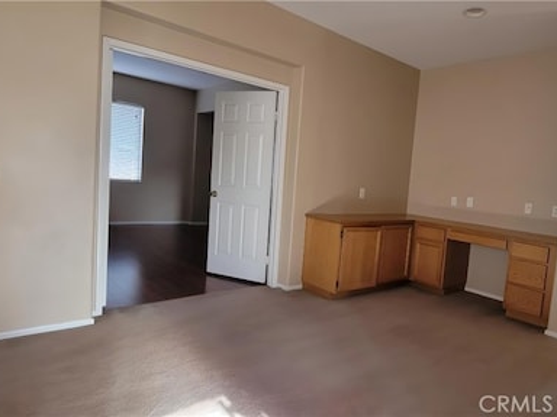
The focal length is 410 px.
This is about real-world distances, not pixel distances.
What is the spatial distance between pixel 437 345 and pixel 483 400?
0.74 metres

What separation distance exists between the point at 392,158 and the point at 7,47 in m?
3.65

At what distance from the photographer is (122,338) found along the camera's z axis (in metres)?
2.98

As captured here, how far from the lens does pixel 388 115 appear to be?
473cm

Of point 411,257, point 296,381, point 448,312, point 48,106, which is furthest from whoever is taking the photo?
point 411,257

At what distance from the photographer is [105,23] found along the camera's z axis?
10.3 feet

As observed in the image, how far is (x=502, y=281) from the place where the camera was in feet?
13.4

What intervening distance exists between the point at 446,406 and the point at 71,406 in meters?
1.88

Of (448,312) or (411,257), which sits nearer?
(448,312)

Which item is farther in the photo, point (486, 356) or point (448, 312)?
point (448, 312)

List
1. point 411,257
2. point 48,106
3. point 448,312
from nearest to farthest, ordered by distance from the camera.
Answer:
point 48,106, point 448,312, point 411,257

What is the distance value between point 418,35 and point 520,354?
297 cm

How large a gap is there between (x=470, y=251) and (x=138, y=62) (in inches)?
207

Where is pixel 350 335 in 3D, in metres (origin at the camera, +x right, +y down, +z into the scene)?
(0.55, 0.96, 3.07)

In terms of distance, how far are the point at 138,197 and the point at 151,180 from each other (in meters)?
0.39

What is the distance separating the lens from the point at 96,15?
2.96 metres

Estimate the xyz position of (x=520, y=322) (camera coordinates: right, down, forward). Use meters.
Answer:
(2.18, 1.04, 3.40)

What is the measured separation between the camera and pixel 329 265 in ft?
13.1

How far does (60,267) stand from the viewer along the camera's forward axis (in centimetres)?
310

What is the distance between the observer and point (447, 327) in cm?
323

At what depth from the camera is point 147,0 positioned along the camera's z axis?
312 cm

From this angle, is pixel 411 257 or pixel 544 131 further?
pixel 411 257

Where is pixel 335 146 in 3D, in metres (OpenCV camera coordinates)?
(0.63, -0.66, 4.37)
